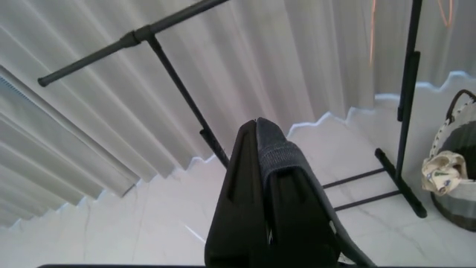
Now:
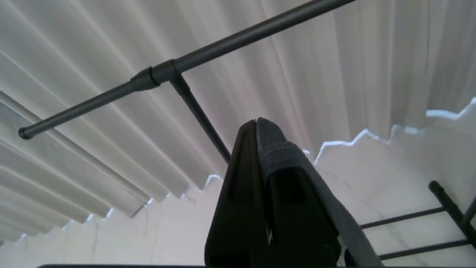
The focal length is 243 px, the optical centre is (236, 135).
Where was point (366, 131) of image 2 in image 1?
[328, 113]
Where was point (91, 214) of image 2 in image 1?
[84, 195]
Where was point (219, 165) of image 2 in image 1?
[200, 146]
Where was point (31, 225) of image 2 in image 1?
[27, 209]
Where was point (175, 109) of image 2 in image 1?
[161, 91]
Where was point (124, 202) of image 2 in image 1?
[115, 183]
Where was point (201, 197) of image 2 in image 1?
[185, 177]
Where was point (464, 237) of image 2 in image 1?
[397, 189]
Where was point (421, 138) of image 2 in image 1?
[372, 117]
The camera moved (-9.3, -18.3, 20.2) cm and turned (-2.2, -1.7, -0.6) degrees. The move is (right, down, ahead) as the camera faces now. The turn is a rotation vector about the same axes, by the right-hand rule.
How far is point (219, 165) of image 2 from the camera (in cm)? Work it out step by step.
Same point in image 1: (200, 146)
Lens distortion: small
Without the rotation = (200, 146) rotated by (2.2, 1.7, 0.6) degrees = (207, 136)
Shift in y = 136 − 165 = -29 px
Pixels from centre = 136 − 135 = 1 px
Depth = (focal length × move down − pixels from centre × move ahead) / shift = (243 × (-18.3) − 1 × 20.2) / (-29) = (-4446.9 − 20.2) / (-29) = -4467.1 / (-29) = 154.0 cm
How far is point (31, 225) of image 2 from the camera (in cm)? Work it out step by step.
Same point in image 1: (27, 209)
Lens distortion: small
Without the rotation = (27, 209) rotated by (2.2, 1.7, 0.6) degrees = (41, 195)
Shift in y = 195 − 225 = -30 px
Pixels from centre = 195 − 135 = 60 px
Depth = (focal length × move down − pixels from centre × move ahead) / shift = (243 × (-18.3) − 60 × 20.2) / (-30) = (-4446.9 − 1212) / (-30) = -5658.9 / (-30) = 188.6 cm
